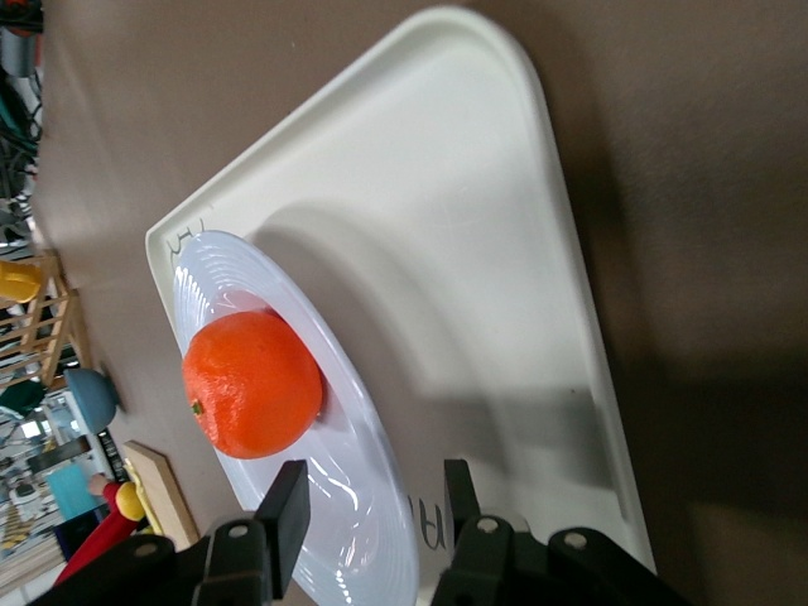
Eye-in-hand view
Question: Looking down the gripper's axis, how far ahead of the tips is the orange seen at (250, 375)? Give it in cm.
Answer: around 6.1 centimetres

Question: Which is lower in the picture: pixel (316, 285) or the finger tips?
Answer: the finger tips

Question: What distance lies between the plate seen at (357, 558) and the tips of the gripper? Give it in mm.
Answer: around 111 millimetres

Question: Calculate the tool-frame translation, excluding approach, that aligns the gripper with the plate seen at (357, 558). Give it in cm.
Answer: 1.4 centimetres left; 7.9 centimetres down

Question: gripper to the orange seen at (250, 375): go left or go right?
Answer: left

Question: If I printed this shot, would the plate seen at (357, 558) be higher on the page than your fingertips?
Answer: no

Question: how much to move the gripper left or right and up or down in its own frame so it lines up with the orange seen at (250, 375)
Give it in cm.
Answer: 6.0 centimetres left; 2.1 centimetres up

